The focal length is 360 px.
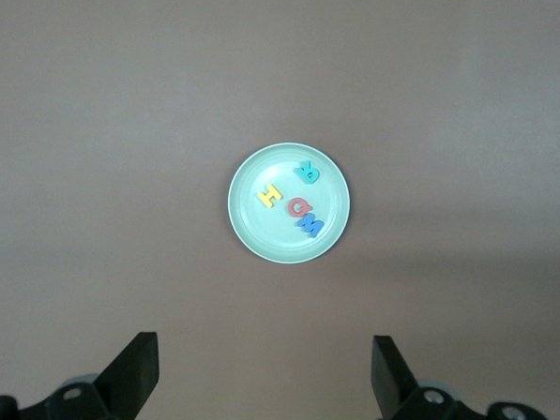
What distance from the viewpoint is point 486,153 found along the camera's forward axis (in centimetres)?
59.4

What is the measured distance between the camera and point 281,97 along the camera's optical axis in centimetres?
60.0

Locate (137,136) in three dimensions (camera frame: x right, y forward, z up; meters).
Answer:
(-0.241, 0.620, 0.124)

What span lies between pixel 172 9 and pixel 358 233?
1.571ft

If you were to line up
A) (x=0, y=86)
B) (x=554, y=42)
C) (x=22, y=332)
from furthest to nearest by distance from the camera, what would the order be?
(x=22, y=332), (x=0, y=86), (x=554, y=42)

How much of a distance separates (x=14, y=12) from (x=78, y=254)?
0.41 metres

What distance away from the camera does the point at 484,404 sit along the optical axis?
0.65 m

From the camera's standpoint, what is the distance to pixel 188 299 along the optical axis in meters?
0.65

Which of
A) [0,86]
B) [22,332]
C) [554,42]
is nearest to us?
[554,42]

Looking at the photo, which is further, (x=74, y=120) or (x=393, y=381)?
(x=74, y=120)

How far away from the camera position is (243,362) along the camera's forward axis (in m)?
0.66

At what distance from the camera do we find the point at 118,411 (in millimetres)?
119

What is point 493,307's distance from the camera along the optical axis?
0.63m

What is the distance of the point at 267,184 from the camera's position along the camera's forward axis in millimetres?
613

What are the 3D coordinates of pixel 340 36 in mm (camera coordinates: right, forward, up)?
(98, 583, 279)

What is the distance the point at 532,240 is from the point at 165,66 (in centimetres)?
68.6

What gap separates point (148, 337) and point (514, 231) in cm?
64.9

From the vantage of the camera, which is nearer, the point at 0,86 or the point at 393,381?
the point at 393,381

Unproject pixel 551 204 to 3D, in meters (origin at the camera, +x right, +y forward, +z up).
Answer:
(0.459, 0.599, 0.009)

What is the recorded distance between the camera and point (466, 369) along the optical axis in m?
0.64

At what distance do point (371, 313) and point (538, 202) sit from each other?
1.119ft

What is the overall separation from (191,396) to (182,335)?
122 millimetres

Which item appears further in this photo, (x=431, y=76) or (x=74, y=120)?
(x=74, y=120)
